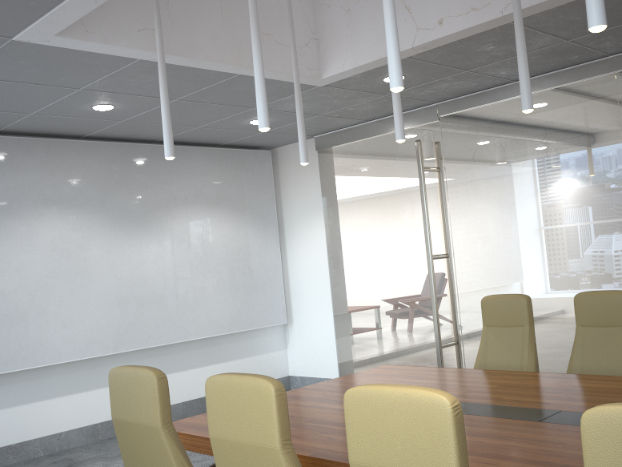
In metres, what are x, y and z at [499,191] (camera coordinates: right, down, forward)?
(2.05, -0.45, 7.77)

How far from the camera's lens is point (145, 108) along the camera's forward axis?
7.10 meters

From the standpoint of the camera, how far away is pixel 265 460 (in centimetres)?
269

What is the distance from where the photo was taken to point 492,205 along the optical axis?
783cm

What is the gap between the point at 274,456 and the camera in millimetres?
2642

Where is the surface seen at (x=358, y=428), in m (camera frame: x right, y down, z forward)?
(0.16, 0.64, 2.33)

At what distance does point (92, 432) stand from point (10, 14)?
5.21 meters

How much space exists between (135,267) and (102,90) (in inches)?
107

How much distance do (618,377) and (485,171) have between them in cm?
366

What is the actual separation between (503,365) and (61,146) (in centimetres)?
525

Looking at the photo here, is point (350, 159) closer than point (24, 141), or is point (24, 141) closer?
point (24, 141)

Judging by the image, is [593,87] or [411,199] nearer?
[593,87]

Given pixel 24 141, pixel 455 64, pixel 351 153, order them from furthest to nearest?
1. pixel 351 153
2. pixel 24 141
3. pixel 455 64

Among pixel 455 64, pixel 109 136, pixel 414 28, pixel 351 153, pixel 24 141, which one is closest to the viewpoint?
pixel 414 28

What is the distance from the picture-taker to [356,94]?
7428 mm

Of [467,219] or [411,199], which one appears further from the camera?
[411,199]

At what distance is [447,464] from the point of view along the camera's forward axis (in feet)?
6.87

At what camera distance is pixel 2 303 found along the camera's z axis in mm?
7259

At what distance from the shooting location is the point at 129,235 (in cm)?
839

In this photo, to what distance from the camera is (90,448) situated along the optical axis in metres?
7.75

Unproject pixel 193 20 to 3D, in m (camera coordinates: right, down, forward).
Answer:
(-0.93, -1.68, 5.59)

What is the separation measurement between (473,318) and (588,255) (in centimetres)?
151

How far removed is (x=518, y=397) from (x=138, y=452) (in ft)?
7.38
